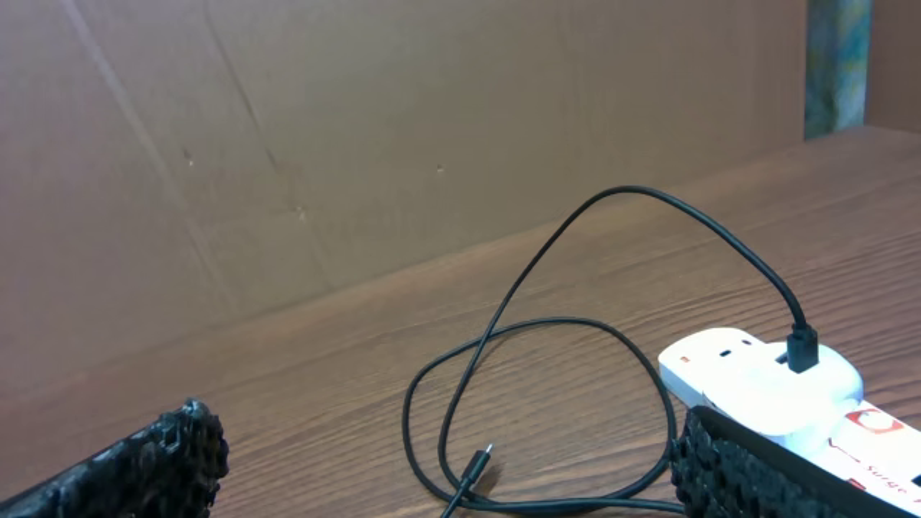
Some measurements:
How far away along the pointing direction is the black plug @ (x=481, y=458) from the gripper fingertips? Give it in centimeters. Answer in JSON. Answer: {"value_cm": 14.9}
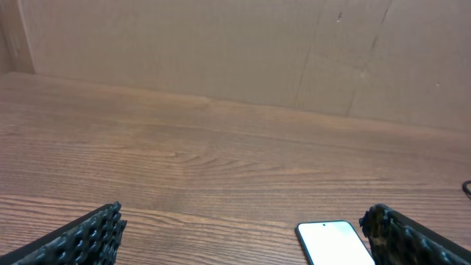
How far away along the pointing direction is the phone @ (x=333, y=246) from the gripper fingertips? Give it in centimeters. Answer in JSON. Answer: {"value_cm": 12.5}
